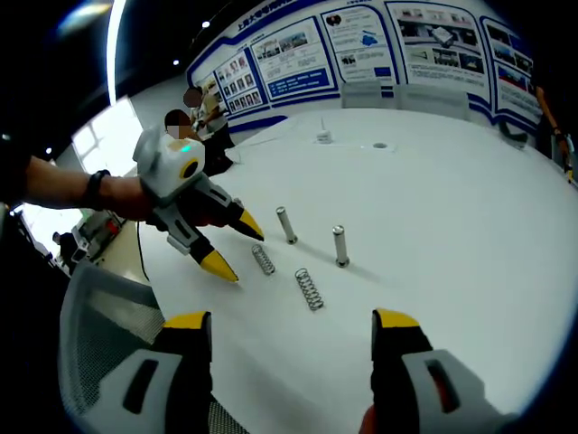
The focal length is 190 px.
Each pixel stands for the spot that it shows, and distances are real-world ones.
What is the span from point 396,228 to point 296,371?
0.216 m

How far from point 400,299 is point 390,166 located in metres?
0.292

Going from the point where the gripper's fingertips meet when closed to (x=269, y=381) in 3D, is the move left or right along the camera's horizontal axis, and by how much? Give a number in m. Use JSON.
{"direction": "left", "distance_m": 0.026}

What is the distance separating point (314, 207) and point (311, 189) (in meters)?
0.061

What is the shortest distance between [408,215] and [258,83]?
3132 mm

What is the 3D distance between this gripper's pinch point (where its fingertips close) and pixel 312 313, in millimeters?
72

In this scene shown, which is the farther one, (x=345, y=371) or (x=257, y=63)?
(x=257, y=63)

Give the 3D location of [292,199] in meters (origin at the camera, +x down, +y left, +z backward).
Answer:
(-0.046, 0.000, -0.358)

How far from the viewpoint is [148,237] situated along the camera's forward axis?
43.6 cm

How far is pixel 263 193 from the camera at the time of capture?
40.5 centimetres

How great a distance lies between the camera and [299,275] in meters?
0.221

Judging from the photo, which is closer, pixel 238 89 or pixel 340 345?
pixel 340 345

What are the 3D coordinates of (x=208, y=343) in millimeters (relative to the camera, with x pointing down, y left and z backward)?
(59, 42, -74)

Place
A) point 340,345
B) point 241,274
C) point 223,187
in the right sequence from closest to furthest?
point 340,345 → point 241,274 → point 223,187

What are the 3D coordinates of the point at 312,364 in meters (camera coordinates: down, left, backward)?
(0.134, -0.020, -0.144)

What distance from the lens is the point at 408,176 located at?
12.36 inches

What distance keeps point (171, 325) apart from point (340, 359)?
148 millimetres

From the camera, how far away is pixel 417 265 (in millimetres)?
186

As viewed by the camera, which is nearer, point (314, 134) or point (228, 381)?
point (228, 381)

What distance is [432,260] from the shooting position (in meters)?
0.182

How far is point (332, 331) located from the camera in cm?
16.5

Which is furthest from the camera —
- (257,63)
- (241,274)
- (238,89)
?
(238,89)

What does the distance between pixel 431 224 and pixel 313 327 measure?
21.1 centimetres

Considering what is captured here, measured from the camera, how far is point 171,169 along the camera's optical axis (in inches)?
6.06

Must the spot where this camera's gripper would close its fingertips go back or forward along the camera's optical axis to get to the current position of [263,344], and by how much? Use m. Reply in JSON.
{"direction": "forward", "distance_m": 0.046}

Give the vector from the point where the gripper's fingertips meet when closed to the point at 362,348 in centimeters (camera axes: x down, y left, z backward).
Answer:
(5.6, -6.2, -1.7)

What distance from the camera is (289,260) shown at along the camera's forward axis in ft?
0.820
